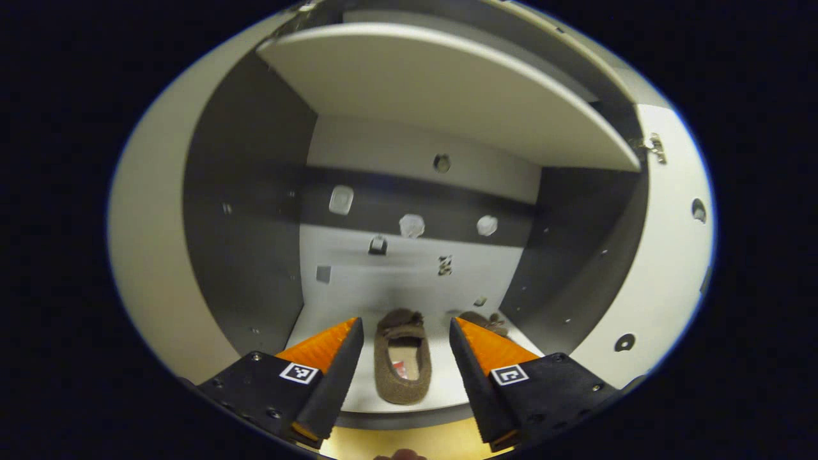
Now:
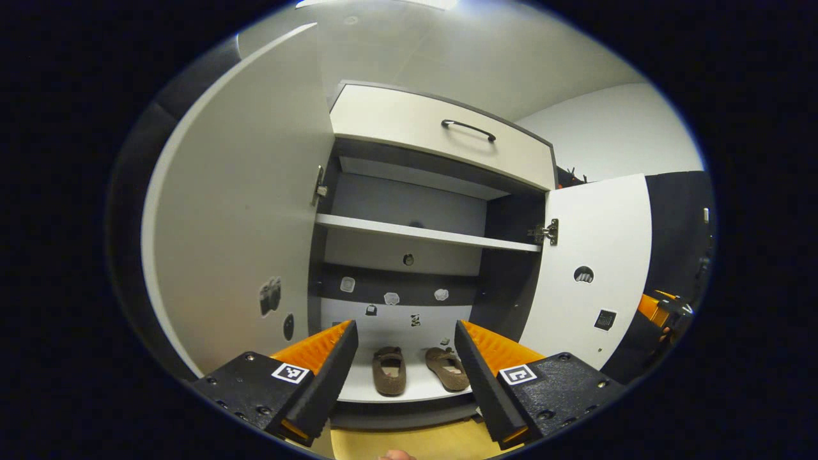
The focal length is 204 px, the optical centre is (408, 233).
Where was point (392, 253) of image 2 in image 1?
[417, 153]
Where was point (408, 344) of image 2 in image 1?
[431, 304]
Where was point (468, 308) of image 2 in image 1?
[517, 252]
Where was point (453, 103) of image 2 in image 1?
out of view
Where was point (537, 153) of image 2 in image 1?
out of view
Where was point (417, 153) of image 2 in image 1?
out of view
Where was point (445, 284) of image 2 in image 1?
[492, 210]
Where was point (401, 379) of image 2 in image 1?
[426, 378]
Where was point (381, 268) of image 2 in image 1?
[399, 174]
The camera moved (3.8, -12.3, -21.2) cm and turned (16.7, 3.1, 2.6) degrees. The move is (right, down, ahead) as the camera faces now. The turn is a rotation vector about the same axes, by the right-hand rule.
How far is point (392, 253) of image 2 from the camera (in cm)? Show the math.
In image 1: (417, 153)
Lens distortion: too large to triangulate
Depth ≈ 56.6 cm
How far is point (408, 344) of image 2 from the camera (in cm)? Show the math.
In image 1: (431, 304)
Lens distortion: too large to triangulate
Depth ≈ 58.4 cm
